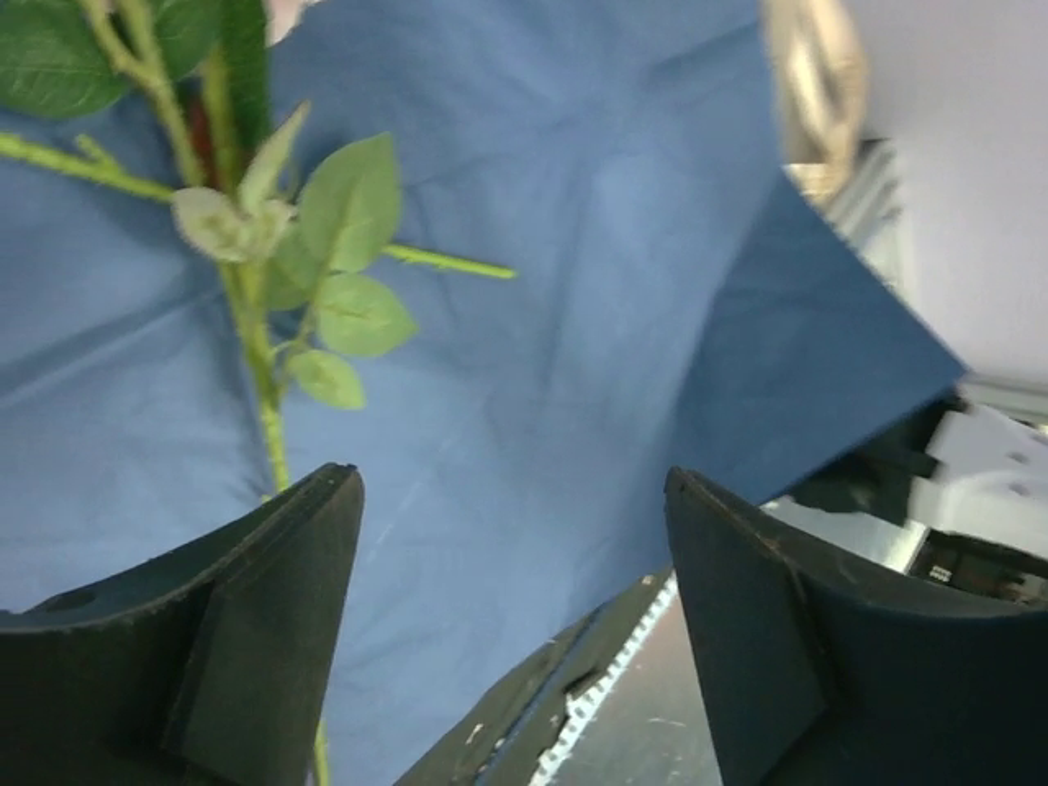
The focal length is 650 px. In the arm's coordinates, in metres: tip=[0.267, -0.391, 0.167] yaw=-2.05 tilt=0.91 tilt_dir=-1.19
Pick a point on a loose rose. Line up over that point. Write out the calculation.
Loose rose: pixel (254, 369)
Where the gripper would land: (298, 384)
Offset right in the picture ≈ -0.015 m
Offset up in the picture ≈ 0.008 m
Picture right, in the arm's axes = (cos(yaw), sin(yaw)) = (cos(-2.05), sin(-2.05)) = (-0.461, -0.887)
Picture up, in the arm's axes = (-sin(yaw), cos(yaw)) = (0.887, -0.461)
Move = offset right × picture right + offset up × picture up = -0.015 × (-0.461, -0.887) + 0.008 × (0.887, -0.461) = (0.014, 0.010) m
New position = tip + move = (0.267, -0.391) + (0.014, 0.010) = (0.281, -0.381) m
Length of the move = √(0.014² + 0.010²) = 0.017 m
Lined up already (within 0.02 m)? 0.017 < 0.02, so yes
